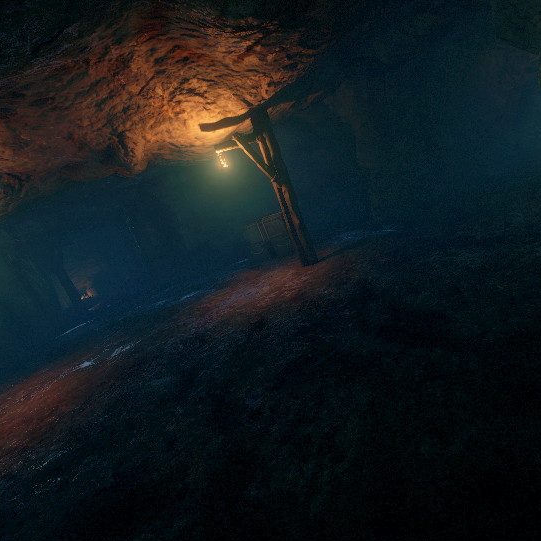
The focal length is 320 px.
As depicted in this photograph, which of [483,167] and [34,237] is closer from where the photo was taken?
[483,167]

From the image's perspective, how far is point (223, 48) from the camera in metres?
5.94

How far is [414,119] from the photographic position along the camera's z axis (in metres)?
11.9

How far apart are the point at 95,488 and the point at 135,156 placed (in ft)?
26.7

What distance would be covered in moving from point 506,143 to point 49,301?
76.1 ft

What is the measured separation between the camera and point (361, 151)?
460 inches

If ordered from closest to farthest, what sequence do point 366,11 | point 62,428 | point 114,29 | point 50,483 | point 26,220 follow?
point 50,483 < point 114,29 < point 62,428 < point 366,11 < point 26,220

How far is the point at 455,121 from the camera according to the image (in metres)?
12.5

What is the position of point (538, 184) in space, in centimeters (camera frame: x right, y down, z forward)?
(742, -235, 862)

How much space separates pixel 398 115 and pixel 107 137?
366 inches

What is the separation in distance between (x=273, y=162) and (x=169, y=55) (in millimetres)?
3875

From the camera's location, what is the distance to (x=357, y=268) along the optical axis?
7913 millimetres

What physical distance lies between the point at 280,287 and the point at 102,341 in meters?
6.08

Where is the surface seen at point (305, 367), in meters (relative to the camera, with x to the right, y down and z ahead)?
(0.50, 1.36, 4.36)

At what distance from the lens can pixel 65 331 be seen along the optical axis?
15.6 m

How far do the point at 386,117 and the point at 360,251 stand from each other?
5121mm

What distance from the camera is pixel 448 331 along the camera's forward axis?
3.97m

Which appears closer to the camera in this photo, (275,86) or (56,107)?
(56,107)

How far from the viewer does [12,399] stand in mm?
8109

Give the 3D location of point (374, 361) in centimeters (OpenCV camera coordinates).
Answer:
(132, 116, 393)

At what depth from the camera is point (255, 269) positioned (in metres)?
12.5

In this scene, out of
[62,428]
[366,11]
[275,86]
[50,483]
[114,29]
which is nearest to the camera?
[50,483]

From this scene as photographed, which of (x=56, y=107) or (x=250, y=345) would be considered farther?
(x=56, y=107)
